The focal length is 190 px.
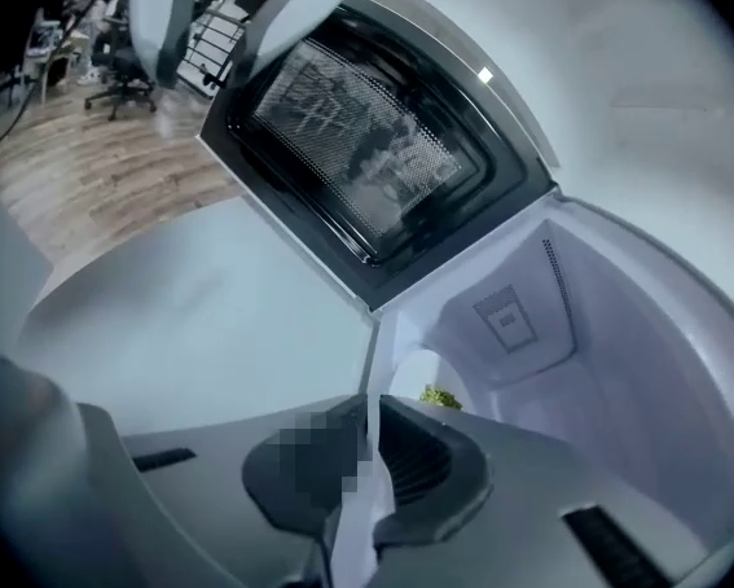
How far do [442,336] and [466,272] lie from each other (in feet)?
0.32

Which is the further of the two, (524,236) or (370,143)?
(370,143)

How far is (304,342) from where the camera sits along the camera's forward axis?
0.18 m

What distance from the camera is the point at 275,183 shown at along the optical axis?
7.84 inches

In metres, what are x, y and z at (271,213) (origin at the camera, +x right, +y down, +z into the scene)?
(-0.116, -0.098, 0.217)

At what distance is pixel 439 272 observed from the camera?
0.644ft

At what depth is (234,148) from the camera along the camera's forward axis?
186 millimetres

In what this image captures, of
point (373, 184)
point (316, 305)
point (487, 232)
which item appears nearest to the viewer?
point (487, 232)

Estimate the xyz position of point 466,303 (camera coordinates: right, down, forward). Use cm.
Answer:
(11.9, 1.1, 21.7)

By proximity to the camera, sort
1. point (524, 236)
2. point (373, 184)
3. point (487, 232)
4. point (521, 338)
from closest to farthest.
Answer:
point (524, 236) < point (487, 232) < point (373, 184) < point (521, 338)

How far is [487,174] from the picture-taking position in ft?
0.46

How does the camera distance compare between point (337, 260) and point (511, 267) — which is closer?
point (511, 267)

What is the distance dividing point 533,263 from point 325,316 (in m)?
0.23

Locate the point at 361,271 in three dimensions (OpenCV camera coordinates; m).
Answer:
(-0.006, -0.026, 0.224)

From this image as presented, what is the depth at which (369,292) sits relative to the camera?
23.4 cm

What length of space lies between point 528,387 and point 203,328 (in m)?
0.44

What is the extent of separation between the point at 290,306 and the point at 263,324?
0.119 ft

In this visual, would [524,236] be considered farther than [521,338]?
No

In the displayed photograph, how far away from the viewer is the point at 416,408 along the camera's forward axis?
8.6cm

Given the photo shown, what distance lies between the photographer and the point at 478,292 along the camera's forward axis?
0.20m

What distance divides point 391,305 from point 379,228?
0.294ft

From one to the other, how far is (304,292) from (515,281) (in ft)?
0.79

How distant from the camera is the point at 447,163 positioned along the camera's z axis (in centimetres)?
15.3
